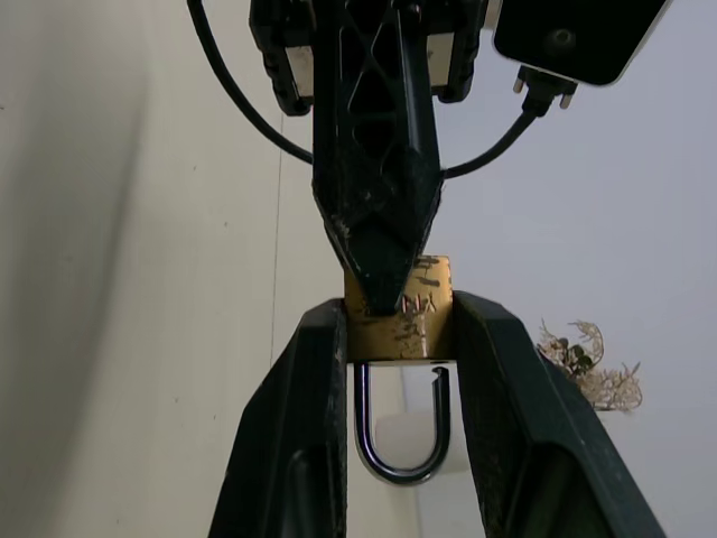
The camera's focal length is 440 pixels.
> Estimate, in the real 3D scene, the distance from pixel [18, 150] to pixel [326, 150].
Around 17 cm.
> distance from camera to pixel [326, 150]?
9 cm, roughly.
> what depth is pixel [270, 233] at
Depth: 38 cm.
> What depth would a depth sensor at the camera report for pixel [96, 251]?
21 cm, roughly.
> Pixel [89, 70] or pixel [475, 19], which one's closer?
Should be pixel [475, 19].
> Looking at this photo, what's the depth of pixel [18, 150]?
Somewhere near 19 cm.
